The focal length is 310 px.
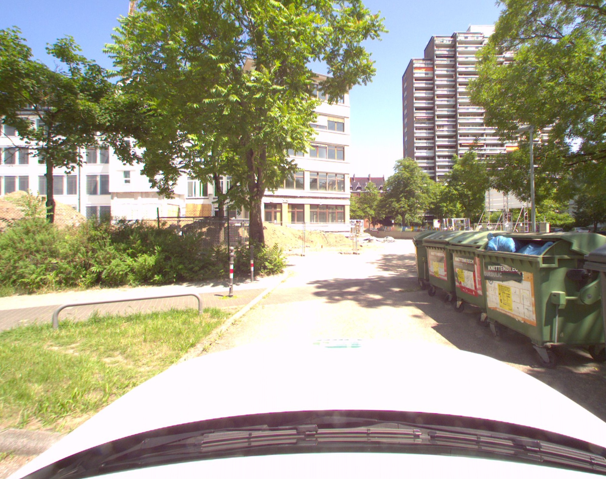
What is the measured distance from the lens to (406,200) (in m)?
47.5

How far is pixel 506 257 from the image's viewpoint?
3513 mm

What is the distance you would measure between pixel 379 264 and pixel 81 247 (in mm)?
9844

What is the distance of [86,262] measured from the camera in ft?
29.4

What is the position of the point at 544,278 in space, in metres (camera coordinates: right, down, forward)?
(2.59, 0.42, 3.09)

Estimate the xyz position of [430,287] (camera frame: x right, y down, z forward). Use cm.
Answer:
(296, 109, 689)

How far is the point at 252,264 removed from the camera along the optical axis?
354 inches

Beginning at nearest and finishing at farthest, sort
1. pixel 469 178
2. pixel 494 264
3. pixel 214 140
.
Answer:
pixel 494 264, pixel 214 140, pixel 469 178

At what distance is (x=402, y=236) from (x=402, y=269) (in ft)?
115

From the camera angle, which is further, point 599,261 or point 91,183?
point 91,183

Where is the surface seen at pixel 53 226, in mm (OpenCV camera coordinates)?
(-7009, -410, 9533)

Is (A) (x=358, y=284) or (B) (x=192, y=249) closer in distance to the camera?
(A) (x=358, y=284)

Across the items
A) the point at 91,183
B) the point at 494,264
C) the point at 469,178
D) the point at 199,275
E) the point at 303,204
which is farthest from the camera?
the point at 91,183

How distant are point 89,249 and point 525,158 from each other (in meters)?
16.1

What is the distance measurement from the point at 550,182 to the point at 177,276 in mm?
16978

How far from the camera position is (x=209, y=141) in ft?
24.7

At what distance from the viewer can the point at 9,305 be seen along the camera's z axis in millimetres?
6265

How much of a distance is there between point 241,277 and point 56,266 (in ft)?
15.4

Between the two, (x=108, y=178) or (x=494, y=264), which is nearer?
(x=494, y=264)

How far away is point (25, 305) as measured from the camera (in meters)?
6.28

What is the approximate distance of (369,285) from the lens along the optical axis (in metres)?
7.69

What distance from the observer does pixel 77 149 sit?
9.25m

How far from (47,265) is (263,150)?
263 inches
